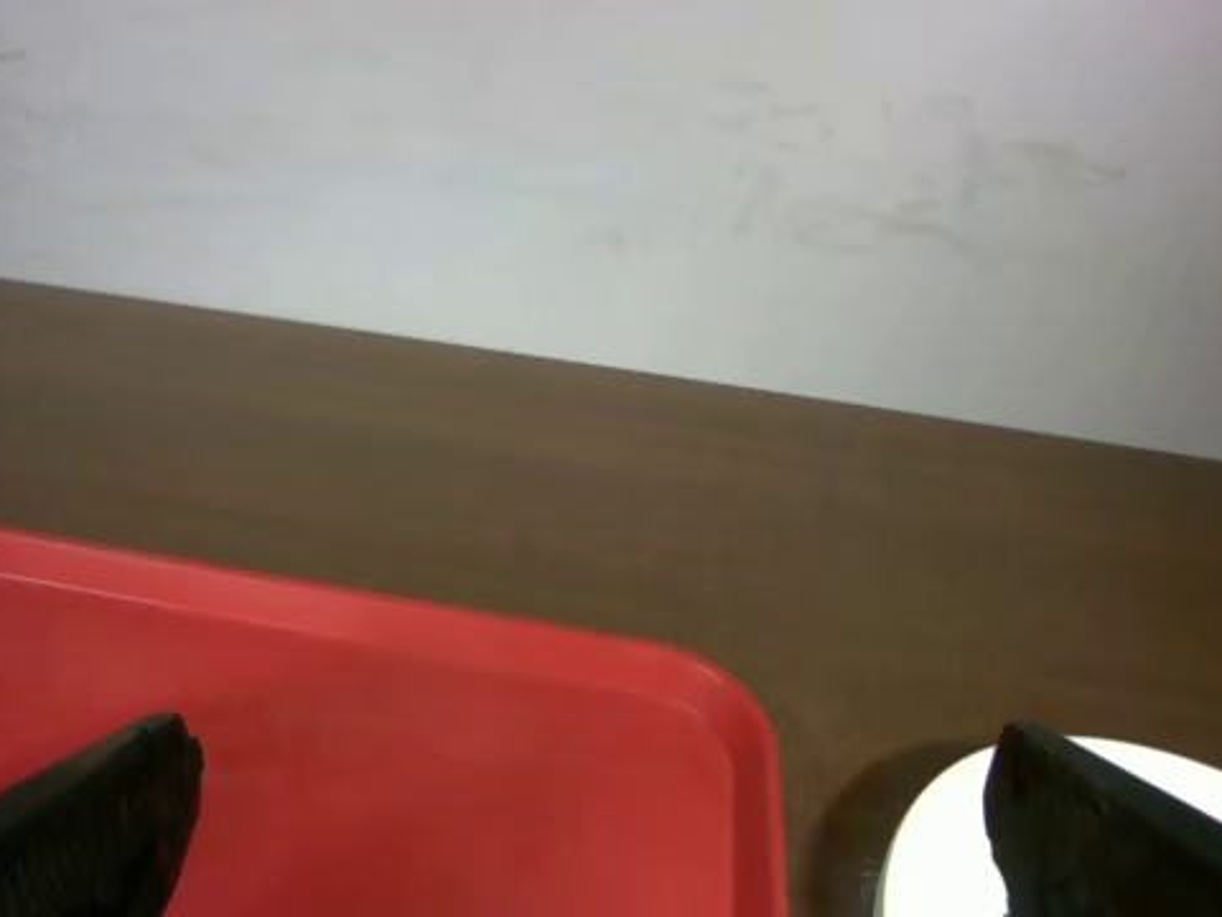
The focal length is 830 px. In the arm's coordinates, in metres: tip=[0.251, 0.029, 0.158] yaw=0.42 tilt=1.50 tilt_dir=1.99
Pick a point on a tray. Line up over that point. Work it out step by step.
Tray: at (291, 663)
Spot straight below the gripper: below the picture
Error right in the picture ≈ -0.107 m
Error up in the picture ≈ 0.182 m
Picture right, in the arm's axes = (cos(yaw), sin(yaw)) = (cos(0.42), sin(0.42)) = (0.913, 0.408)
Picture up, in the arm's axes = (-sin(yaw), cos(yaw)) = (-0.408, 0.913)
Move = error right · picture right + error up · picture up = -0.107 · (0.913, 0.408) + 0.182 · (-0.408, 0.913) = (-0.172, 0.123) m
Goal = tip + move = (0.251, 0.029) + (-0.172, 0.123) = (0.079, 0.152) m
Length of the move = √((-0.172)² + 0.123²) = 0.211 m
Lined up before moving (within 0.02 m)? 0.211 ≥ 0.02, so no
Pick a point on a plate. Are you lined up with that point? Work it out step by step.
Plate: at (948, 852)
Spot straight below the gripper: below the picture
Error right in the picture ≈ 0.129 m
Error up in the picture ≈ 0.105 m
Picture right, in the arm's axes = (cos(yaw), sin(yaw)) = (cos(0.42), sin(0.42)) = (0.913, 0.408)
Picture up, in the arm's axes = (-sin(yaw), cos(yaw)) = (-0.408, 0.913)
Move = error right · picture right + error up · picture up = 0.129 · (0.913, 0.408) + 0.105 · (-0.408, 0.913) = (0.075, 0.148) m
Goal = tip + move = (0.251, 0.029) + (0.075, 0.148) = (0.326, 0.177) m
Length of the move = √(0.075² + 0.148²) = 0.166 m
Lined up (within 0.02 m)? 0.166 ≥ 0.02, so no
